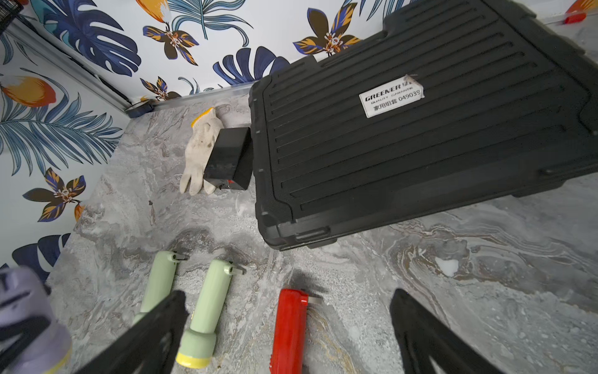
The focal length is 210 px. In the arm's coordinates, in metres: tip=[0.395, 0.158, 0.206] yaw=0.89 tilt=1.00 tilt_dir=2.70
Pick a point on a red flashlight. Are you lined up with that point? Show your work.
Red flashlight: pixel (288, 331)
Going straight down, the gripper lands at: (346, 304)
Offset right in the image ≈ -0.065 m
Offset up in the image ≈ -0.026 m
Image right, in the arm's axes = (cos(yaw), sin(yaw)) = (cos(0.89), sin(0.89)) = (0.629, 0.777)
Image up, in the arm's axes = (-sin(yaw), cos(yaw)) = (-0.777, 0.629)
Move = offset right × image right + offset up × image up = -0.065 × (0.629, 0.777) + (-0.026) × (-0.777, 0.629) = (-0.021, -0.067) m
Goal = tip + move = (0.395, 0.158) + (-0.021, -0.067) = (0.374, 0.091) m
Distance to move = √((-0.021)² + (-0.067)²) = 0.070 m
Lined up (within 0.02 m)? 0.070 ≥ 0.02, so no
